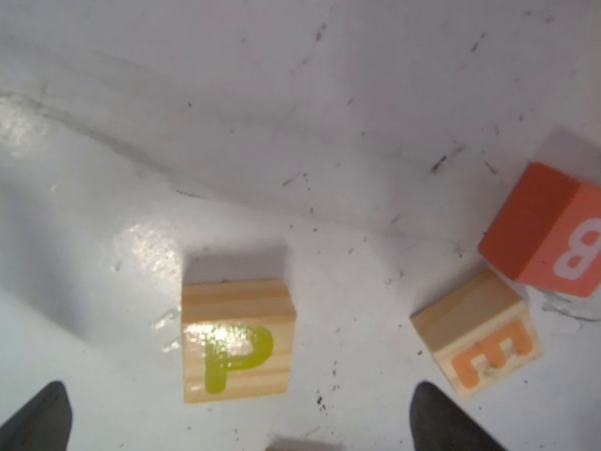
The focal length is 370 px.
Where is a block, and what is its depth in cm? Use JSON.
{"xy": [565, 228], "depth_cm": 9.7}
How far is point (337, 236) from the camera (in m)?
0.106
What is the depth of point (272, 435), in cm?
13.9
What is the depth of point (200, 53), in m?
0.081
